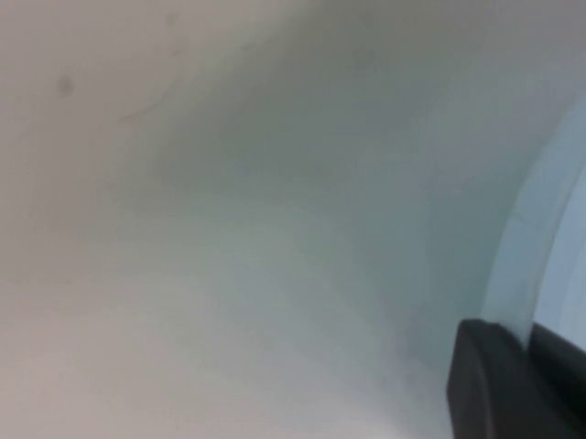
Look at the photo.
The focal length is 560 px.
From the viewpoint of this photo, the spot at pixel [1, 132] is 0.139 m away.
The distance from the camera to the spot at pixel [507, 342] is 0.103 m.
Of the spot at pixel [453, 374] and the spot at pixel [532, 400], the one with the larger depth is the spot at pixel [453, 374].
The depth of the spot at pixel [500, 378] is 0.090 m.
The range from the camera to the spot at pixel [483, 424] is 0.094 m.
In camera coordinates, the spot at pixel [563, 414] has a depth of 0.081 m.
The real-world distance between the spot at pixel [500, 378] and the spot at pixel [563, 414] is approximately 0.011 m.
